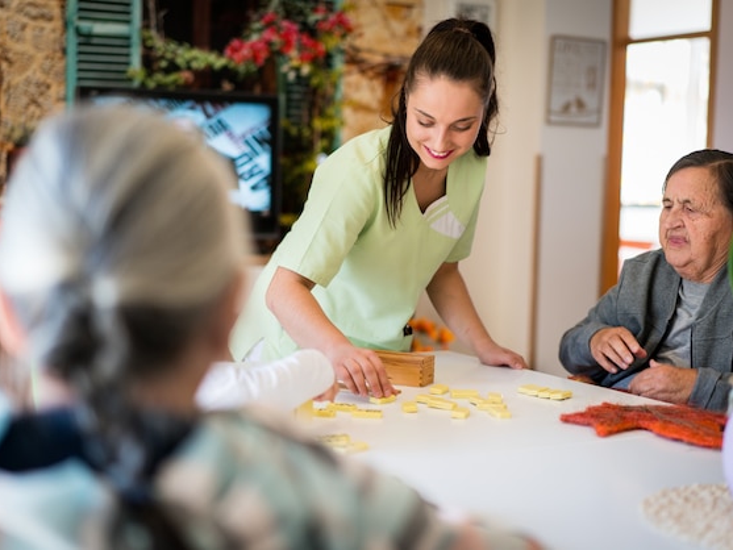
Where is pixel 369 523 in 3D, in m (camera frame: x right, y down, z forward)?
(0.00, 0.20, 0.76)

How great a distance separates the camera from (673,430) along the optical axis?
61.8 inches

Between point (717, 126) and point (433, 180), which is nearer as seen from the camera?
point (433, 180)

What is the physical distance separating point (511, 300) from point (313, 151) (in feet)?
4.87

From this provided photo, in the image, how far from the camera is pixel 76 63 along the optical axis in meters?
4.85

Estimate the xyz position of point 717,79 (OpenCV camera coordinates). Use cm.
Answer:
(217, -121, 578)

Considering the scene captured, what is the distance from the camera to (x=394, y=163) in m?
2.09

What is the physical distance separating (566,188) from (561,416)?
161 inches

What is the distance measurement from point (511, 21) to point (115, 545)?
5.35 m

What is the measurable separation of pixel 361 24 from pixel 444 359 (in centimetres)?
344

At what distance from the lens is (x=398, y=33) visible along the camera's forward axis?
215 inches

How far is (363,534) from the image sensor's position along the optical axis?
29.6 inches

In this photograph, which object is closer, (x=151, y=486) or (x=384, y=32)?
(x=151, y=486)

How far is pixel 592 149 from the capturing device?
5705mm

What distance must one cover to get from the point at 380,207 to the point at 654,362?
27.7 inches

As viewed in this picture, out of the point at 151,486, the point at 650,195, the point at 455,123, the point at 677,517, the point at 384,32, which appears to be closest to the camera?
the point at 151,486

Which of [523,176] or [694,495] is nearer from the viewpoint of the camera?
[694,495]

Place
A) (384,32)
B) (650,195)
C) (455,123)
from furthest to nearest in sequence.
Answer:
(650,195) > (384,32) > (455,123)

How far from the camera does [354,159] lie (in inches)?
81.6

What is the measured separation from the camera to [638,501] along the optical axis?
1211mm

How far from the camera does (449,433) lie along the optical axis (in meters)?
1.55

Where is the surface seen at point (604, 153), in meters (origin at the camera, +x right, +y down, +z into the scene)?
(1.46, -0.75, 5.74)

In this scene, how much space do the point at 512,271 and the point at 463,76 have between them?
3.70 metres
